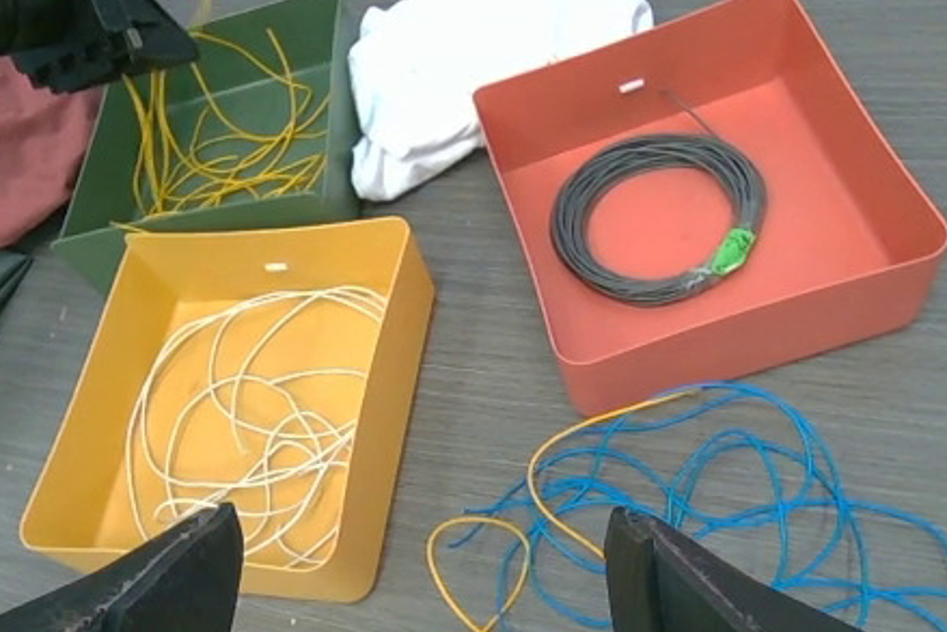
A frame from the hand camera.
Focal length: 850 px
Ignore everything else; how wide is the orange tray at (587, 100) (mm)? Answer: 192 mm
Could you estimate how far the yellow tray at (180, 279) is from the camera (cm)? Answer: 53.2 cm
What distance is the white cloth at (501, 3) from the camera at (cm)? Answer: 51.2 cm
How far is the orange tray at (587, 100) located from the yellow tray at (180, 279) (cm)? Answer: 27.3 cm
